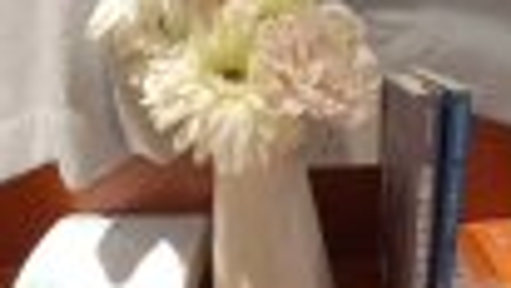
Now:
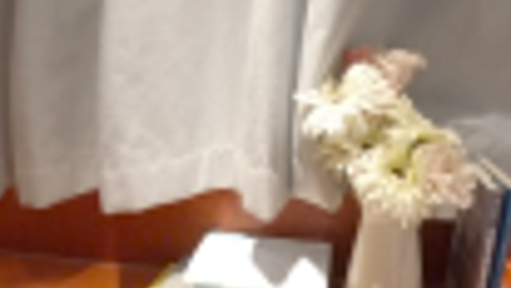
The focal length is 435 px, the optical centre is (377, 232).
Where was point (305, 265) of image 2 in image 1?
[163, 252]
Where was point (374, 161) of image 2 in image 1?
[186, 59]
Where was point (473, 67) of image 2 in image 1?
out of view
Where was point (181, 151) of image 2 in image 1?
[6, 113]
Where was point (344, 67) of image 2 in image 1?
out of view
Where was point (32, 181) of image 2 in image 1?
out of view
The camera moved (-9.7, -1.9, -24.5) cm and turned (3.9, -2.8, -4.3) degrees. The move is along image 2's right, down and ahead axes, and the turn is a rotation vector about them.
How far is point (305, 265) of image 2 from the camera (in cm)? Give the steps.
In image 1: (163, 252)
Lens distortion: too large to triangulate
Depth by eye ≈ 67.7 cm
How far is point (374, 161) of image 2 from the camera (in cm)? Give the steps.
In image 1: (186, 59)
Lens distortion: too large to triangulate
Depth by eye ≈ 49.4 cm
